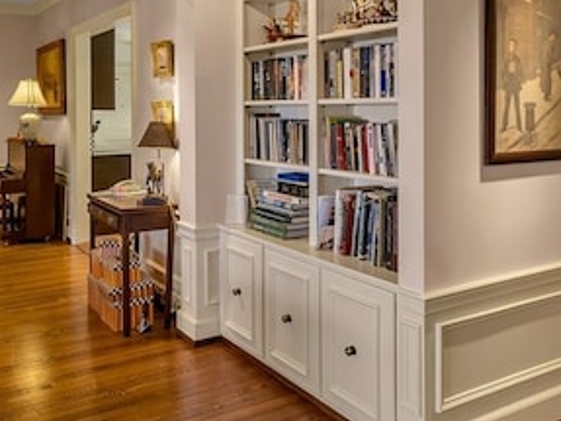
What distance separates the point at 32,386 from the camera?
3010mm

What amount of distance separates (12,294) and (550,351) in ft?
11.7

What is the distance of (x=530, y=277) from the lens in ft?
9.00

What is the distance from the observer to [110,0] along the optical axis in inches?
195

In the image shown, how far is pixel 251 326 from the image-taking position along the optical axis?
3.43 metres

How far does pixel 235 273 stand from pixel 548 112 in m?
1.82

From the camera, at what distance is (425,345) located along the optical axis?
95.8 inches

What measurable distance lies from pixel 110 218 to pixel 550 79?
262 centimetres

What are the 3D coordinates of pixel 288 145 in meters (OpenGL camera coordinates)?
(0.03, 0.37, -3.30)

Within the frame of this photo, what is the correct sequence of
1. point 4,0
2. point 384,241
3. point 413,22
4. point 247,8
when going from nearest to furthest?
1. point 413,22
2. point 384,241
3. point 247,8
4. point 4,0

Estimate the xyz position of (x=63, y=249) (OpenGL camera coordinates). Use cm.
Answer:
(-225, -40, -586)

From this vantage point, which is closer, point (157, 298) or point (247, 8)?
point (247, 8)

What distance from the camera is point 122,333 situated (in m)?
3.72

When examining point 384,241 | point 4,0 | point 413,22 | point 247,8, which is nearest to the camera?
point 413,22

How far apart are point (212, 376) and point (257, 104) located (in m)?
1.54

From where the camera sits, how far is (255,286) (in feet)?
11.0

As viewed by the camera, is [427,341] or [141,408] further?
[141,408]

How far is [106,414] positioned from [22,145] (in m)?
4.22

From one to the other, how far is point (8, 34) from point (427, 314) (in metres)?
6.60

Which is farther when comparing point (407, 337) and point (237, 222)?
point (237, 222)

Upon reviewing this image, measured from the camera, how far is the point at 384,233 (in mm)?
2751

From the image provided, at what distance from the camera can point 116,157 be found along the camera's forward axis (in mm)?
6120

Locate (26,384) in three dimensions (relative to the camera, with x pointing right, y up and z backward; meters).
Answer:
(-1.33, -0.90, -3.03)
